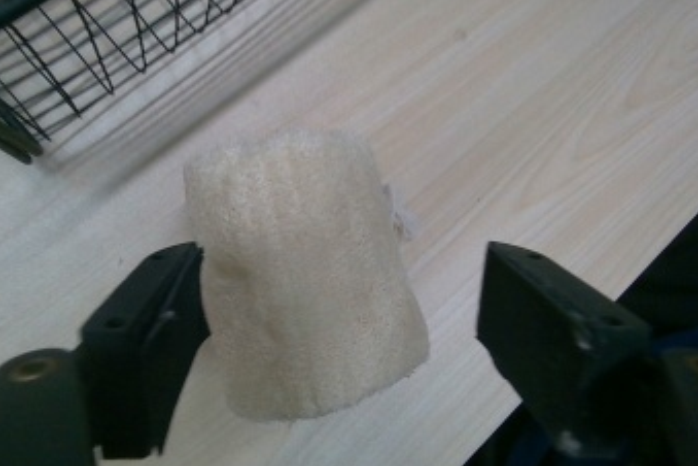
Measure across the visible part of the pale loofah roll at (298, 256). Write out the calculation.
Physical size ≈ 7.0 cm
Edges: (268, 141), (338, 406)
Apparent size = √((338 − 268)² + (406 − 141)²) = 274 px
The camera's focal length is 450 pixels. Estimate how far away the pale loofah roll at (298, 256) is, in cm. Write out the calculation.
Depth = focal length × physical size ÷ apparent size = 450 × 7.0 ÷ 274 = 11.5 cm
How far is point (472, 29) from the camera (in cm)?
20.1
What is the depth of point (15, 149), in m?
0.13
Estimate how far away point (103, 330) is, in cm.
6.7
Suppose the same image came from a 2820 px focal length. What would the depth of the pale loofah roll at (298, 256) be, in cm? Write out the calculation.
Depth = focal length × physical size ÷ apparent size = 2820 × 7.0 ÷ 274 = 72.0 cm
